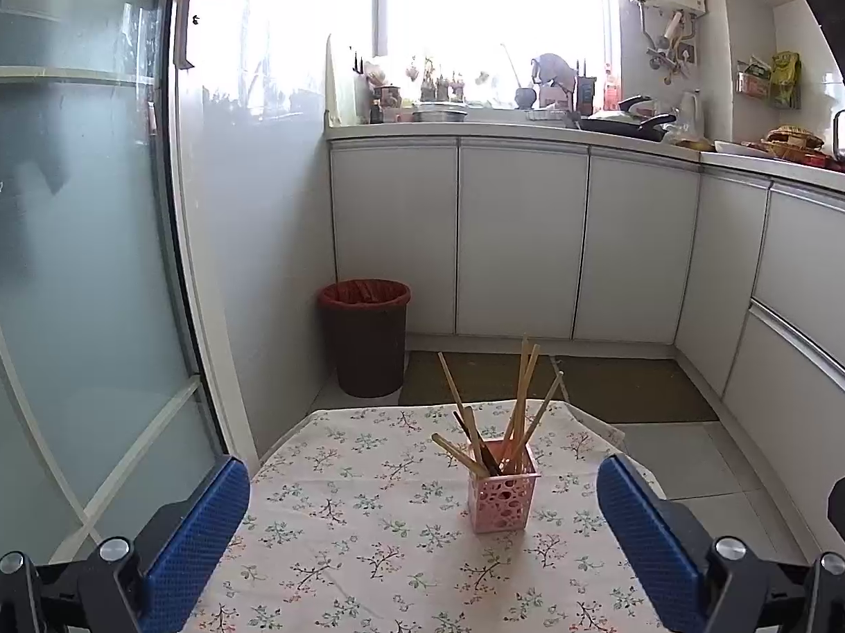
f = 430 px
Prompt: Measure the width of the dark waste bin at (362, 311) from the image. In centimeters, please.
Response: 23.5 centimeters

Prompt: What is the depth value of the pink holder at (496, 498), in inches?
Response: 18.9 inches

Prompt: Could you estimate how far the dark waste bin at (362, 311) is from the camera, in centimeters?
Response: 113.7 centimeters

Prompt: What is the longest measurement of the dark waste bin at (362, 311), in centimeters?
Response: 37.2 centimeters

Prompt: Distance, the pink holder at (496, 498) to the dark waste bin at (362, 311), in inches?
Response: 29.7 inches

